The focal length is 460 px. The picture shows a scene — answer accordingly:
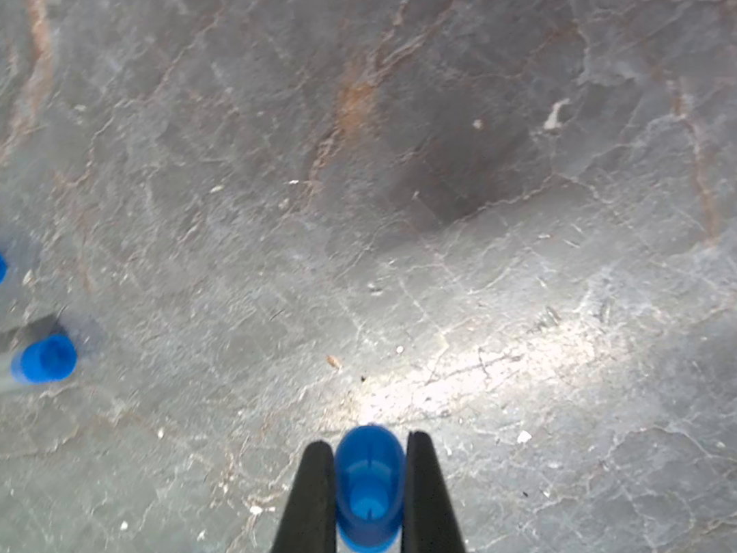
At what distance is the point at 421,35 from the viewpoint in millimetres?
121

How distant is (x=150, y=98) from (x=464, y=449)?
5.98 inches

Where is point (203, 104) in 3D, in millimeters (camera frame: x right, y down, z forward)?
(-54, -52, 142)

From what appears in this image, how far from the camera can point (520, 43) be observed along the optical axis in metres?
0.117

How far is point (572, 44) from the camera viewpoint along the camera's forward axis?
11.4 cm

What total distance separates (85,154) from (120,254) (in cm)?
3.6

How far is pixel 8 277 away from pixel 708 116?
24.8 cm

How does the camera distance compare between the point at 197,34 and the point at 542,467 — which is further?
the point at 542,467

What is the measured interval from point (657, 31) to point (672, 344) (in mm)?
80

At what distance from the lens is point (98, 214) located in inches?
6.52

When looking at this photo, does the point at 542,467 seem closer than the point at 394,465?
No

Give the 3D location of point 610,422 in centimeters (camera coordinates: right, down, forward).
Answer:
(7.4, 4.1, 14.8)

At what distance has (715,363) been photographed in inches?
5.32

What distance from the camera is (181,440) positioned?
193 mm

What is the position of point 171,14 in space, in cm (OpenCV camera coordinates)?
(-6.2, -7.6, 13.4)

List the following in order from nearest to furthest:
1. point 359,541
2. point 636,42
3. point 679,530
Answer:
point 359,541 → point 636,42 → point 679,530

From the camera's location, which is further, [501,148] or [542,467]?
[542,467]

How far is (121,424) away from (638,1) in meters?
0.227

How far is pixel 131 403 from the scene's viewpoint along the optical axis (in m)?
0.193

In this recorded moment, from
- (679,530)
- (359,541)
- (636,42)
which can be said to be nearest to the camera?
(359,541)

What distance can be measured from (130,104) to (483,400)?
5.86 inches

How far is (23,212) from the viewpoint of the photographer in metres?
0.173

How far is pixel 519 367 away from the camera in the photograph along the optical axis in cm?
14.9
